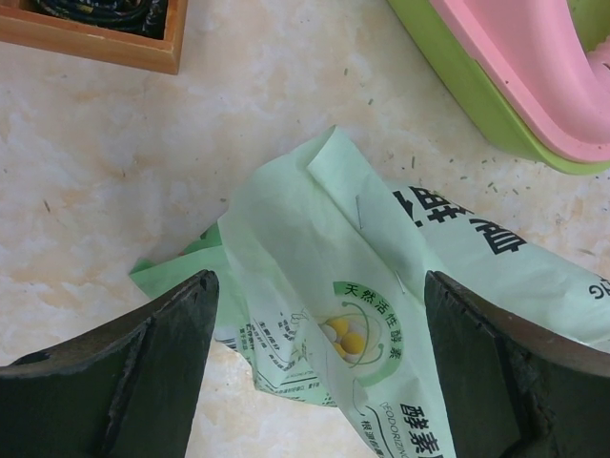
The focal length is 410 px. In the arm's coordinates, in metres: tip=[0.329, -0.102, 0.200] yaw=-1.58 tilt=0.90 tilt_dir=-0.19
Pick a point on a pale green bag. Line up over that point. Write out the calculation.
Pale green bag: at (367, 286)
Going straight down, the gripper lands at: (267, 255)
Error right in the image ~ 0.022 m
Error up in the image ~ -0.003 m
Image right, in the arm's axes = (cos(yaw), sin(yaw)) = (cos(-1.58), sin(-1.58)) = (-0.009, -1.000)
Image up, in the arm's axes = (-sin(yaw), cos(yaw)) = (1.000, -0.009)
Move = error right * image right + error up * image up = 0.022 * (-0.009, -1.000) + (-0.003) * (1.000, -0.009) = (-0.003, -0.022) m
Target = tip + move = (0.329, -0.102) + (-0.003, -0.022) = (0.326, -0.124) m
Length of the move = sqrt((-0.003)**2 + (-0.022)**2) = 0.022 m
Lined up before moving (within 0.02 m)? 0.022 >= 0.02, so no
